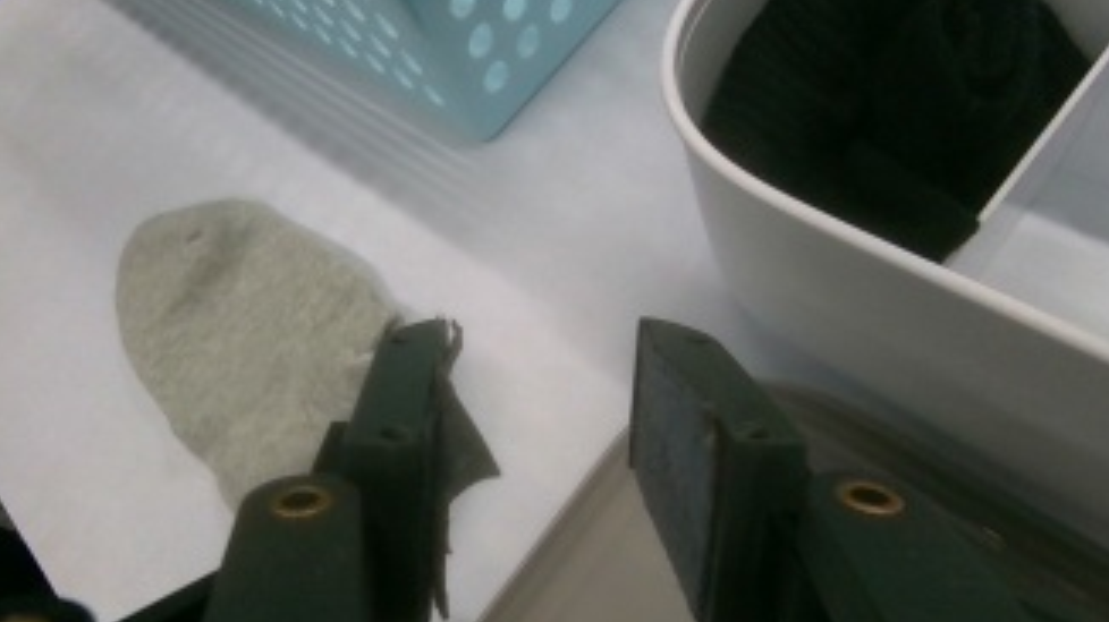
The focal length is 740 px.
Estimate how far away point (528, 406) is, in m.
0.199
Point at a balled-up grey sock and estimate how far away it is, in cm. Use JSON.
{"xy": [253, 307], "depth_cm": 24.7}
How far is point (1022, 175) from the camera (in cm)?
12.7
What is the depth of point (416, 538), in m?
0.075
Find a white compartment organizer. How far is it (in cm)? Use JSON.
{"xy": [1025, 341], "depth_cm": 10.1}
